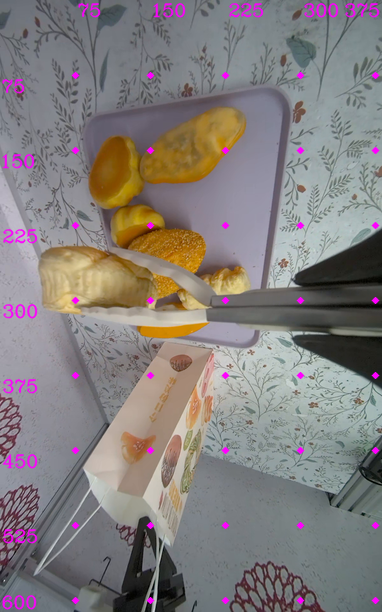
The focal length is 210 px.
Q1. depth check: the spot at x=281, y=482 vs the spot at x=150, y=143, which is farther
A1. The spot at x=281, y=482

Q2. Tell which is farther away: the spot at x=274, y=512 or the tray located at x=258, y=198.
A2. The spot at x=274, y=512

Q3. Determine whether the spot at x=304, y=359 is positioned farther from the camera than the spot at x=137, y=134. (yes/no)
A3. Yes

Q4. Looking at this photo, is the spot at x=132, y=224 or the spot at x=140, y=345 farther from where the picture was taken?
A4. The spot at x=140, y=345

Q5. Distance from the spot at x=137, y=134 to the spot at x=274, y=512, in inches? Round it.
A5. Approx. 38 inches

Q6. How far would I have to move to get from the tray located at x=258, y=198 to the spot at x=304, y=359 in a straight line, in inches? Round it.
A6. Approx. 12 inches

